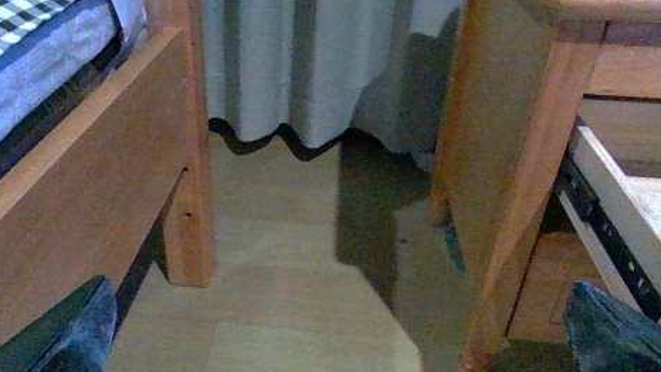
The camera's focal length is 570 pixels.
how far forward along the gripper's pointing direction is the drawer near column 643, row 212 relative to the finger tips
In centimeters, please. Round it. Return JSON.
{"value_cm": 23}
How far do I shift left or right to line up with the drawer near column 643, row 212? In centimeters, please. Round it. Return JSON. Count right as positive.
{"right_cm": 22}
